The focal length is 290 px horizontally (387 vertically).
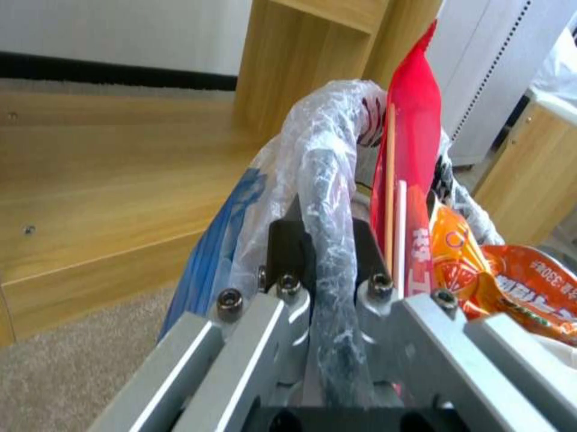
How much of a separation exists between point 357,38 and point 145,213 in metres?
0.48

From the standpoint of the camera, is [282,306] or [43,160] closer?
[282,306]

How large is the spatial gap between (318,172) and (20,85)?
1004mm

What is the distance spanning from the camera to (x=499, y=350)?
0.238 feet

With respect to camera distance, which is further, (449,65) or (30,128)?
(449,65)

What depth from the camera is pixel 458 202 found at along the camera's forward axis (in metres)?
0.21

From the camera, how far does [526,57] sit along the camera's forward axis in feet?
4.32

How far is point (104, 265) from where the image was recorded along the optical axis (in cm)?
44.4

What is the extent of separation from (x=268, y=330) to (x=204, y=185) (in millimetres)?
588

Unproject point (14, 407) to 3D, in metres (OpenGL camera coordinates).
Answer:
(-0.350, -0.182, -0.374)

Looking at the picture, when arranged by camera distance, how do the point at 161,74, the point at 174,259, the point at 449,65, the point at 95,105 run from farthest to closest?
the point at 449,65
the point at 161,74
the point at 95,105
the point at 174,259

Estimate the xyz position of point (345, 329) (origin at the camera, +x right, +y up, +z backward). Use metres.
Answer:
(0.020, -0.028, -0.099)

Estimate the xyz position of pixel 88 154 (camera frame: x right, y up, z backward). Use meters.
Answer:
(-0.385, 0.094, -0.564)

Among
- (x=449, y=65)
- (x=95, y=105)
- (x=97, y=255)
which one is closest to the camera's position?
(x=97, y=255)

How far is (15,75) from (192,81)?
505mm

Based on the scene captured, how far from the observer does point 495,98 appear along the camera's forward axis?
1348mm

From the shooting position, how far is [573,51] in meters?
1.92

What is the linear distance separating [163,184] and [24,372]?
1.000 feet

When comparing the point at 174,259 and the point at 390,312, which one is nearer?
the point at 390,312

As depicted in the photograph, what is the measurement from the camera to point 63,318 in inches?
17.55

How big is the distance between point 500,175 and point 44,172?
135.6 centimetres

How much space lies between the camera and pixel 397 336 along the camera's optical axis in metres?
0.09

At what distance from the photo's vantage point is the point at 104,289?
0.47 m
